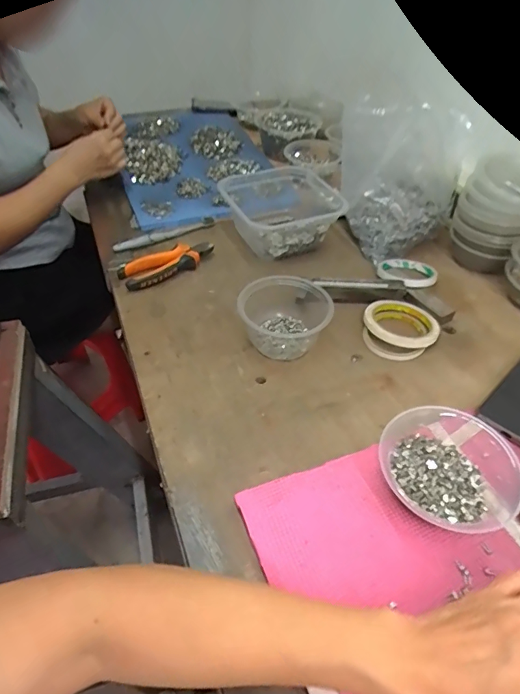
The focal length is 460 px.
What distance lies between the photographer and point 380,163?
70.5cm

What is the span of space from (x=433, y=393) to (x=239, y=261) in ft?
1.147

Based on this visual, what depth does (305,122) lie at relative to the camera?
98.5 centimetres

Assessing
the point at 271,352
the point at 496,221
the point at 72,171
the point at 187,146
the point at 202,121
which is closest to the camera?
the point at 271,352

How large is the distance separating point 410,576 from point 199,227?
1.934ft

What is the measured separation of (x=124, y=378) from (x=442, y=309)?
2.670 ft

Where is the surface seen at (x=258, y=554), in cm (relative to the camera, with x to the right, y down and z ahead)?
(-0.2, 18.2, 39.9)

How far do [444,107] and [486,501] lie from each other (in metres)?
0.539

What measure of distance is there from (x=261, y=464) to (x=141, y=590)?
191 millimetres

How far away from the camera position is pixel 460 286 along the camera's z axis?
68.6cm

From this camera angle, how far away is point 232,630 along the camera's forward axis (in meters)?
0.287

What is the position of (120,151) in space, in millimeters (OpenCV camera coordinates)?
(-241, -336, 783)

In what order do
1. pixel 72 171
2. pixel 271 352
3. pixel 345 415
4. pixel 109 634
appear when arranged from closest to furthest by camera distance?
pixel 109 634
pixel 345 415
pixel 271 352
pixel 72 171

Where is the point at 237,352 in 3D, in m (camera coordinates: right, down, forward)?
(-0.028, 0.006, 0.576)

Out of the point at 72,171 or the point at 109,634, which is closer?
the point at 109,634

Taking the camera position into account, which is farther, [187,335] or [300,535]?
[187,335]

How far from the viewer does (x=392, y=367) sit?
1.876 feet

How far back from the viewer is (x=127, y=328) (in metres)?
0.600

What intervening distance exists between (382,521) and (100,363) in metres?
1.245

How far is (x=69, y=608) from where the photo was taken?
276 millimetres

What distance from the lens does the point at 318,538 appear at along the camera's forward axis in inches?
16.01

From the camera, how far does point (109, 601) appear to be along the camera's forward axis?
28.9 centimetres

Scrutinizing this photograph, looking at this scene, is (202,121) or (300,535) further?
(202,121)
